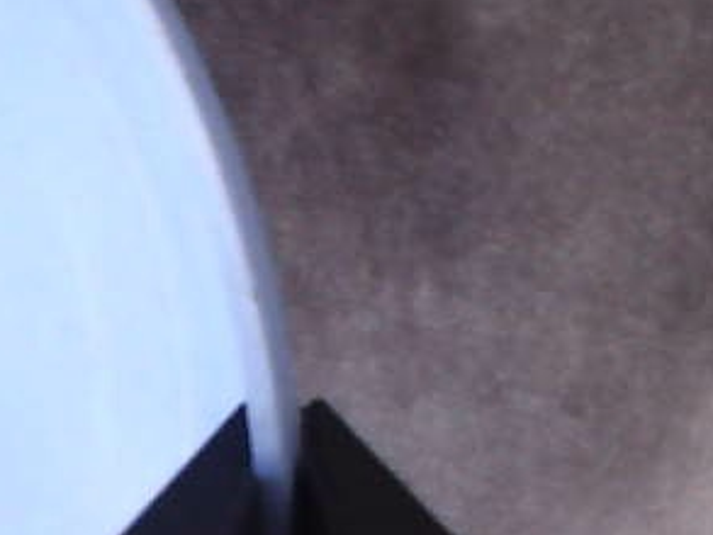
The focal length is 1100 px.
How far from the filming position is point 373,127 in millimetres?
212

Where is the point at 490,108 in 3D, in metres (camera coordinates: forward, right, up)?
(0.202, 0.025, 0.029)

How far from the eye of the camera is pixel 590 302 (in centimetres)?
19.5

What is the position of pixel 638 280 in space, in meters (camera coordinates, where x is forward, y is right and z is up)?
(0.192, 0.048, -0.002)

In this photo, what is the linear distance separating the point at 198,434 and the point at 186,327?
1.3 centimetres

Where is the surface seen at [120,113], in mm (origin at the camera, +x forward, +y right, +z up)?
(135, -29, 19)

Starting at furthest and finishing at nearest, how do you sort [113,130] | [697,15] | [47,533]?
[697,15] > [47,533] > [113,130]

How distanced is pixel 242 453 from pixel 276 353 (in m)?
0.012

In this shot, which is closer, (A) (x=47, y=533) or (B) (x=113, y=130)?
(B) (x=113, y=130)

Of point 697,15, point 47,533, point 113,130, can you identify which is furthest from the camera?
point 697,15

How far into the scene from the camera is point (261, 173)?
0.222m

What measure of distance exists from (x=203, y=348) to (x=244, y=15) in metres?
0.107

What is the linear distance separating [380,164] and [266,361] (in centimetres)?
11.2

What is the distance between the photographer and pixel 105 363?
0.486ft

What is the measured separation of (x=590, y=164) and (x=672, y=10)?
2.9cm

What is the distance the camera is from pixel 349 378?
0.701ft

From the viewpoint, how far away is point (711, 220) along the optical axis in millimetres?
187

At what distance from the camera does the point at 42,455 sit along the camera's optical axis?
0.158 m

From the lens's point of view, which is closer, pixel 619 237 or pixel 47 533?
pixel 47 533

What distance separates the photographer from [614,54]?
0.193m

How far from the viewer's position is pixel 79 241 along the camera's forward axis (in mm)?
146

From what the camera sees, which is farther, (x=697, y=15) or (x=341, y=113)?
(x=341, y=113)
